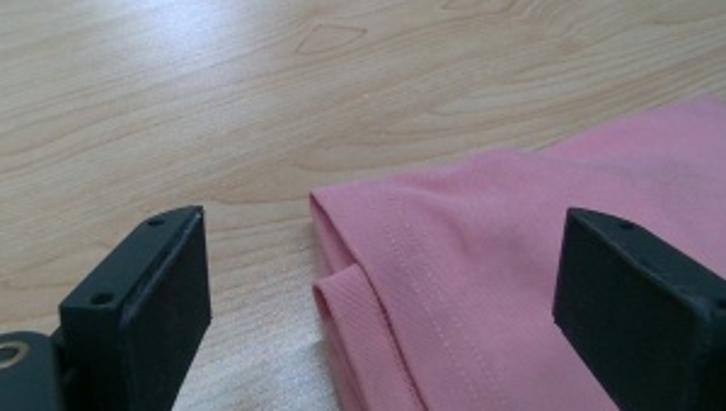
**Tell me the distance between the surface at 93,136 and the surface at 102,3. Report lengths in millimetres. Number only.**
74

**Which is closer: the surface at 27,313, the surface at 165,18?**
surface at 27,313

**I want to know how far the surface at 102,3 is from the camera. Report lengths in millimetres. Number only.**
212

**In this picture, how far from the camera is the surface at 543,189? Report lengths in millimetres. Number only.**
144

